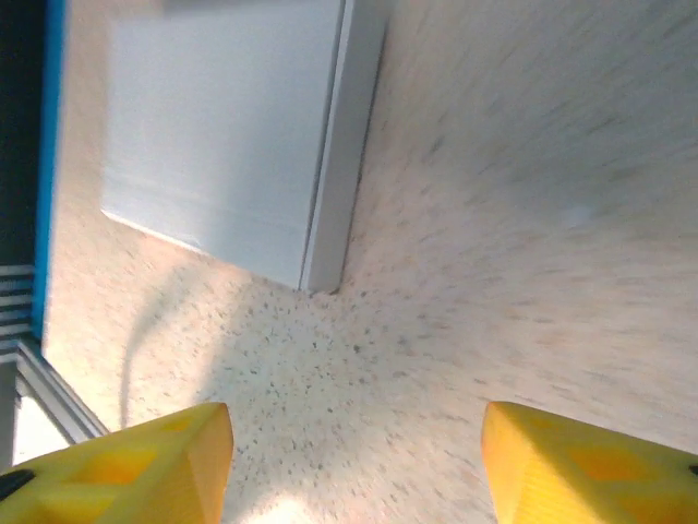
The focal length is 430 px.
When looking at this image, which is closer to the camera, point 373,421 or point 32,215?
point 373,421

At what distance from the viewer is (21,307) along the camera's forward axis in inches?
19.45

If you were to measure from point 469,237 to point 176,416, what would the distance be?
0.134 m

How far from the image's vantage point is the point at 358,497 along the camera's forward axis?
8.73 inches

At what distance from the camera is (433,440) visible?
0.195 metres

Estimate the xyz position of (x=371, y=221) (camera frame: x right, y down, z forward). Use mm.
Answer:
(10, -22, 207)

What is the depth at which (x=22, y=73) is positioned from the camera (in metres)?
0.427

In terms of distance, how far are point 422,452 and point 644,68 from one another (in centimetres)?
17.5

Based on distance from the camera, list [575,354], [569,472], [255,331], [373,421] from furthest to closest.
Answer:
[255,331]
[373,421]
[575,354]
[569,472]

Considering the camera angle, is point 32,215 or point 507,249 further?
point 32,215

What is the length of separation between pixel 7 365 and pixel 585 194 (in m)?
0.622

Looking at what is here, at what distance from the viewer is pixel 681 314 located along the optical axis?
139 millimetres

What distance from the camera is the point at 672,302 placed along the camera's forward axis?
0.459 ft

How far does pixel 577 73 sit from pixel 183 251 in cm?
25.5

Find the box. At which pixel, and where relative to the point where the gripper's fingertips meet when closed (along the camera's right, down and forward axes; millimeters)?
(218, 131), offset (-70, -105, 128)

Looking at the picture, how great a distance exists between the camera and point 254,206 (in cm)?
21.0

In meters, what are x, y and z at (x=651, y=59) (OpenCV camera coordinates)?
(0.099, -0.068, 0.139)

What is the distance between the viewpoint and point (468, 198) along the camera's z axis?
0.585 feet
